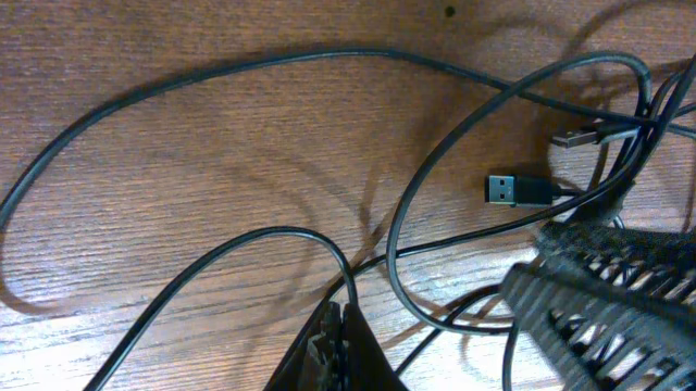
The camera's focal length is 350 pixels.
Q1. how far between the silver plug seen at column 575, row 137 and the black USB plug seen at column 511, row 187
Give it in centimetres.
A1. approximately 3.7 centimetres

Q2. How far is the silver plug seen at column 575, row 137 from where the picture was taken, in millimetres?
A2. approximately 158 millimetres

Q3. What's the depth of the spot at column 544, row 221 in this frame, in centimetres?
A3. approximately 17.4 centimetres

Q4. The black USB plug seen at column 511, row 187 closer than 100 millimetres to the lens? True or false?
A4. false

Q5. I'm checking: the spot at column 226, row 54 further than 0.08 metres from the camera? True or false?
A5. true

